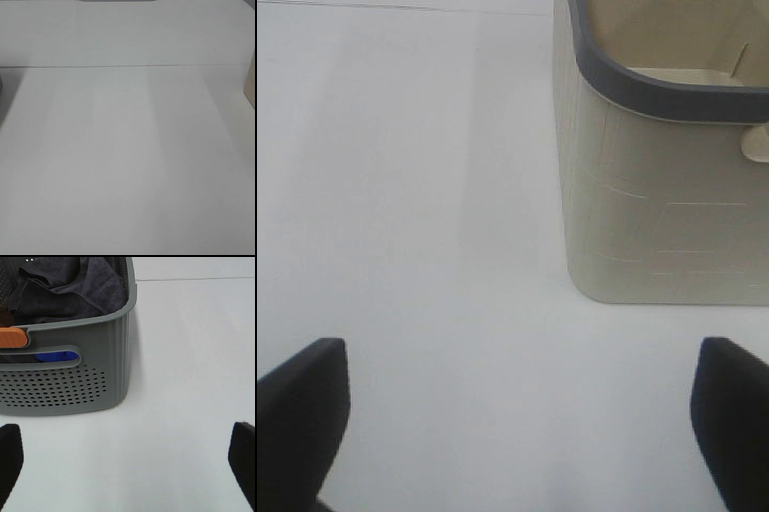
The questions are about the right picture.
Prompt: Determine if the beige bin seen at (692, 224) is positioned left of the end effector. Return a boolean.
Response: False

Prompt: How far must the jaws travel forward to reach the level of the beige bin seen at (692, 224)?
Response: 0.206 m.

